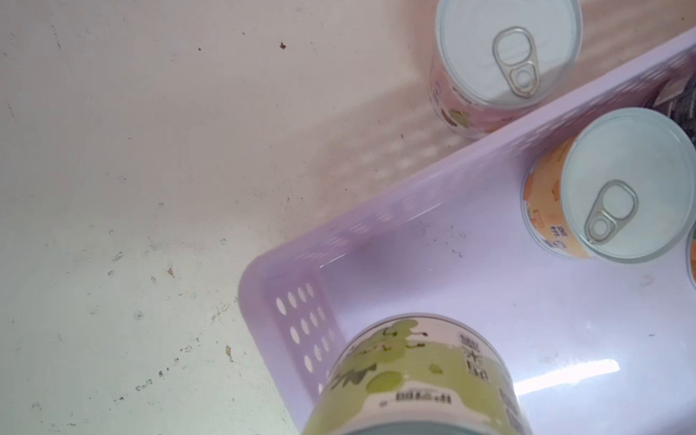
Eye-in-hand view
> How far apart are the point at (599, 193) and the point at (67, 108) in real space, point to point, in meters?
Estimated: 0.329 meters.
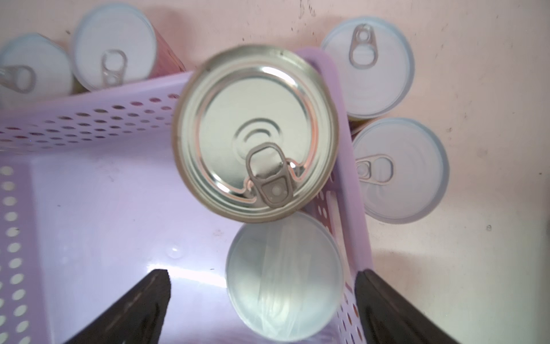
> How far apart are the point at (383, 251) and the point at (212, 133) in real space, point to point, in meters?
Estimated: 0.205 meters.
